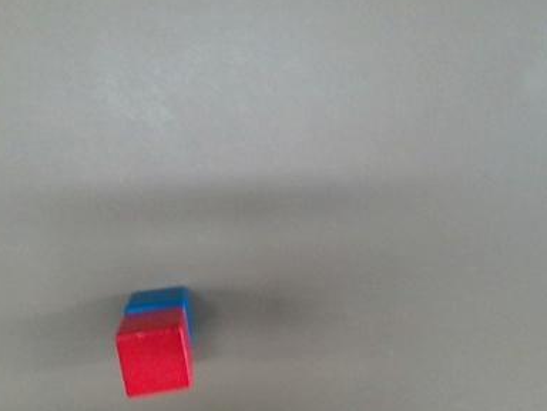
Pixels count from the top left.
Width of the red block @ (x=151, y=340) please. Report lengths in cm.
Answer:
5.1
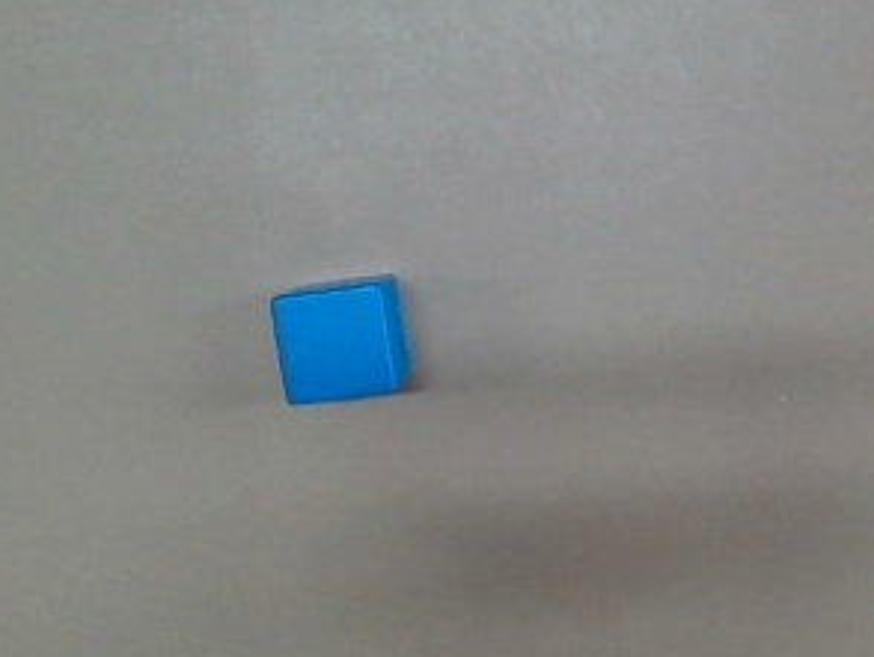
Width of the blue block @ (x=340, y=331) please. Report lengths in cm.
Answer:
5.5
